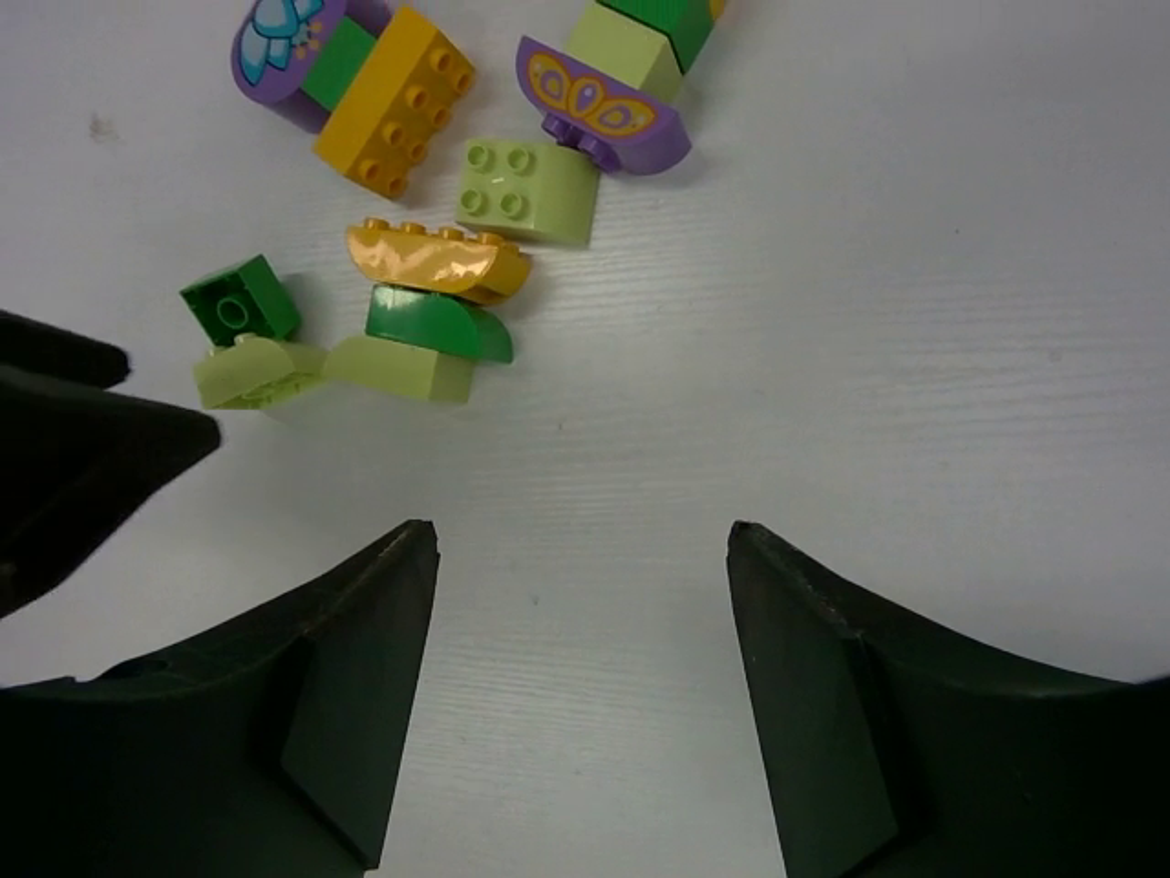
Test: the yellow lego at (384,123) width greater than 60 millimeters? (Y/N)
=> N
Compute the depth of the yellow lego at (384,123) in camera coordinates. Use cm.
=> Estimated at 26.3 centimeters.
